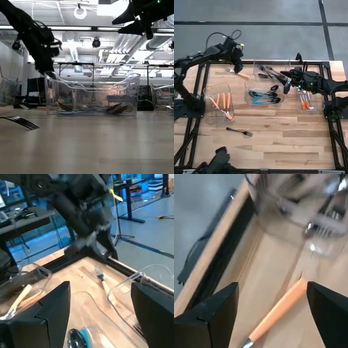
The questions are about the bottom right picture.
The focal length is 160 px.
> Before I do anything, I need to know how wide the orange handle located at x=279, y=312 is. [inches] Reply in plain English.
That'd be about 0.7 inches.
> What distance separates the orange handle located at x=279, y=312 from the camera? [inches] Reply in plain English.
That's 8.8 inches.
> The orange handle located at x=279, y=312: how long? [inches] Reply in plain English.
It's 4.5 inches long.
